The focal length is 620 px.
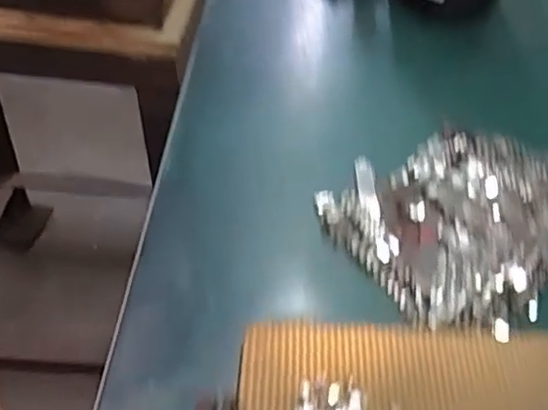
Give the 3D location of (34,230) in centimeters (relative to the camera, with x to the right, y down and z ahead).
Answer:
(-49.6, 4.6, 135.8)

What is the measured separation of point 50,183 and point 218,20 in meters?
0.76

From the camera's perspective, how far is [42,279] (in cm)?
121.0

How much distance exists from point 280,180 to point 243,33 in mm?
143

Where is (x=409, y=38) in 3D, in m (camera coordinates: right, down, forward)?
(0.141, -0.173, 0.612)

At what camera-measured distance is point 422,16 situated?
60.8 cm

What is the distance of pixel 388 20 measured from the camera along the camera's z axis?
61.2 centimetres

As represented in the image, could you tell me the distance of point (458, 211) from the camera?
1.321ft

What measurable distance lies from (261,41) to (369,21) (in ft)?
0.40

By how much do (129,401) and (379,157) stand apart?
0.35 metres

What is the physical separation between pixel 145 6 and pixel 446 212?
12.88 inches

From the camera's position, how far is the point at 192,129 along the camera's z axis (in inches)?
19.71

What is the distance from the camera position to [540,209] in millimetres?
430

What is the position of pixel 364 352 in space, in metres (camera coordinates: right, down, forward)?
(0.053, 0.083, 0.364)

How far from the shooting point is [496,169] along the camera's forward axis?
1.420 feet

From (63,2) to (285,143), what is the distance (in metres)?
0.24

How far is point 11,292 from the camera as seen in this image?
1.18m

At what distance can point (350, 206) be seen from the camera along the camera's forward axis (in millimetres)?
441

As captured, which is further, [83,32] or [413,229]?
[83,32]
